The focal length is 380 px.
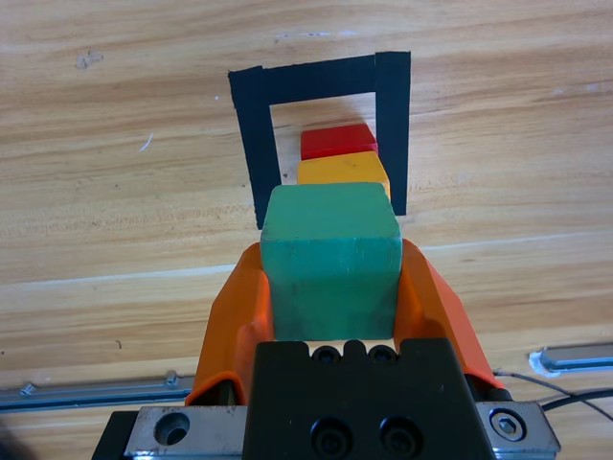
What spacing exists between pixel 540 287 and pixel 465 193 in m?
0.109

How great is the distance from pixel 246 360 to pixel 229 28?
18.2cm

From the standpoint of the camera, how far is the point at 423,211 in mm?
256

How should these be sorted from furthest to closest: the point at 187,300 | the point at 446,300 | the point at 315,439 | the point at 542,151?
the point at 187,300, the point at 542,151, the point at 446,300, the point at 315,439

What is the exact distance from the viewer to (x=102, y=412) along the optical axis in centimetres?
36.2

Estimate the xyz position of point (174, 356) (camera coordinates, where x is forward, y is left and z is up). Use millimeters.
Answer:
(325, 113, -107)

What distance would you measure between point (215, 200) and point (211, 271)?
5.9 cm

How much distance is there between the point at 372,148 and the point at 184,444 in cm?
15.9

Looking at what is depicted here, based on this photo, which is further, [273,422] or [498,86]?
[498,86]

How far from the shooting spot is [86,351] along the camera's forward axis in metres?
0.322

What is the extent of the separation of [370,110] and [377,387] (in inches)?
7.33

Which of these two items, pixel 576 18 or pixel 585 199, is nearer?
pixel 576 18

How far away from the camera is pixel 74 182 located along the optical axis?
0.245 meters

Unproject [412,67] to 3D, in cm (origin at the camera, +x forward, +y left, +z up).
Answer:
(21.0, -6.0, 9.3)

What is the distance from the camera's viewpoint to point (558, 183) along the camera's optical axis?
245 millimetres

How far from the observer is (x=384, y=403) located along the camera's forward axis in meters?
0.065

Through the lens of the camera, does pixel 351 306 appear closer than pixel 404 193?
Yes

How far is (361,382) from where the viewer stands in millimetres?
69

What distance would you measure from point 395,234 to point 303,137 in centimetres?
13.0

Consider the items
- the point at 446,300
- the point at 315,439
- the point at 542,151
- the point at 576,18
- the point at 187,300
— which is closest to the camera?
the point at 315,439

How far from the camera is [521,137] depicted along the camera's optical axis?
0.230 m

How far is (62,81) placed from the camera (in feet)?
0.703

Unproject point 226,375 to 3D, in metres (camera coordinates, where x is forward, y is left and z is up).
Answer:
(0.083, 0.017, -0.031)
